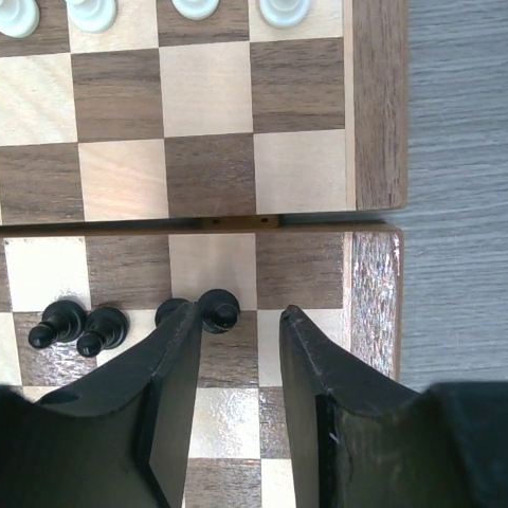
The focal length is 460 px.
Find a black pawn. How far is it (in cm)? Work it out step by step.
Location: (104, 336)
Edges: (86, 326), (122, 341)
Size in pixels = sqrt((122 - 86)**2 + (341 - 326)**2) = 39 px
Real size ~ 1.4 cm
Depth = focal length * real size / size in pixels = 460 * 1.4 / 39 = 16.5 cm
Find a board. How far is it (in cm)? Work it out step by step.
Location: (171, 116)
Edges: (104, 33), (104, 220)
Size in pixels = 220 - 33 = 187 px
Real size ~ 6.3 cm
Depth = focal length * real size / size in pixels = 460 * 6.3 / 187 = 15.5 cm
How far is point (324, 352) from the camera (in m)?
0.099
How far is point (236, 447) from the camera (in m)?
0.175
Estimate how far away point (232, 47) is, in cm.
15.1
